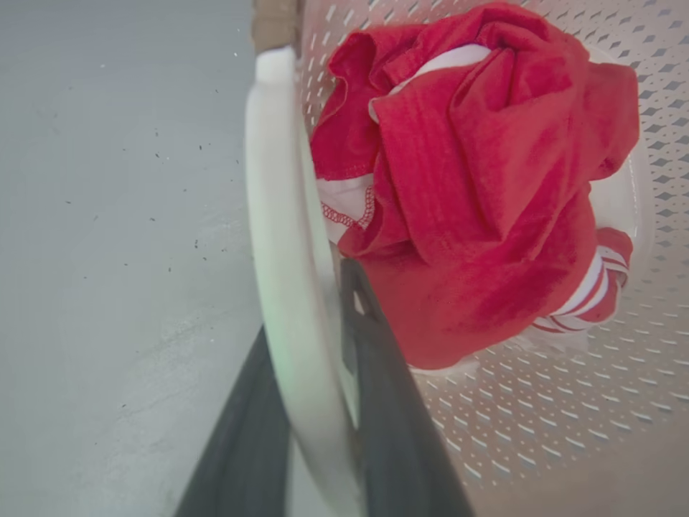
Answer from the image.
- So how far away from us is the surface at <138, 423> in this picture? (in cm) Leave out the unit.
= 24.0
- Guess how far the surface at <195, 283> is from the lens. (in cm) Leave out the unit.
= 23.6
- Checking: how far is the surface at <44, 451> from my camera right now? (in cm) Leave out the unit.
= 23.2
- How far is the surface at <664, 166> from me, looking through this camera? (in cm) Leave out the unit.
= 24.6
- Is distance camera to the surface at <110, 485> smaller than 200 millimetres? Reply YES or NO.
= NO
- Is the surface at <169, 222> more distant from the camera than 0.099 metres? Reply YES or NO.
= YES
